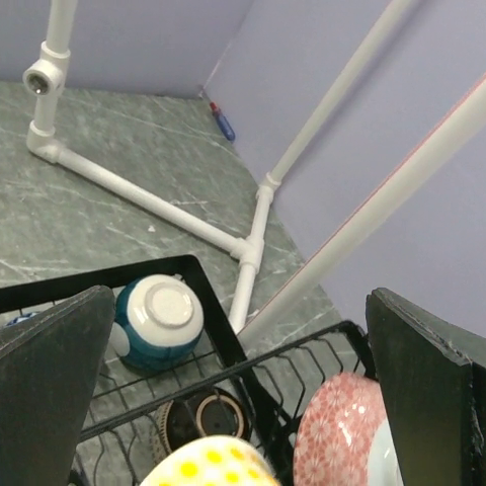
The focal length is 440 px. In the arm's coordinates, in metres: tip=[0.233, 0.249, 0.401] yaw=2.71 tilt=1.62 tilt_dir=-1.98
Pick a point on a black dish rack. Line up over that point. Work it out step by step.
Black dish rack: pixel (106, 461)
Where the gripper would land: below the image
Error right in the image ≈ 0.040 m
Error up in the image ≈ 0.057 m
Image right, in the arm's axes = (cos(yaw), sin(yaw)) = (cos(2.71), sin(2.71)) = (-0.908, 0.418)
Image up, in the arm's axes = (-sin(yaw), cos(yaw)) = (-0.418, -0.908)
Move = error right × image right + error up × image up = 0.040 × (-0.908, 0.418) + 0.057 × (-0.418, -0.908) = (-0.060, -0.035) m
Goal = tip + move = (0.233, 0.249) + (-0.060, -0.035) = (0.173, 0.214) m
Length of the move = √((-0.060)² + (-0.035)²) = 0.069 m
Lined up before moving (within 0.02 m)? 0.069 ≥ 0.02, so no
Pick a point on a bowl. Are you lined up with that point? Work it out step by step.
Bowl: pixel (157, 331)
Where the gripper would land: below the image
Error right in the image ≈ 0.049 m
Error up in the image ≈ 0.171 m
Image right, in the arm's axes = (cos(yaw), sin(yaw)) = (cos(2.71), sin(2.71)) = (-0.908, 0.418)
Image up, in the arm's axes = (-sin(yaw), cos(yaw)) = (-0.418, -0.908)
Move = error right × image right + error up × image up = 0.049 × (-0.908, 0.418) + 0.171 × (-0.418, -0.908) = (-0.116, -0.135) m
Goal = tip + move = (0.233, 0.249) + (-0.116, -0.135) = (0.117, 0.114) m
Length of the move = √((-0.116)² + (-0.135)²) = 0.178 m
Lined up (within 0.02 m)? 0.178 ≥ 0.02, so no
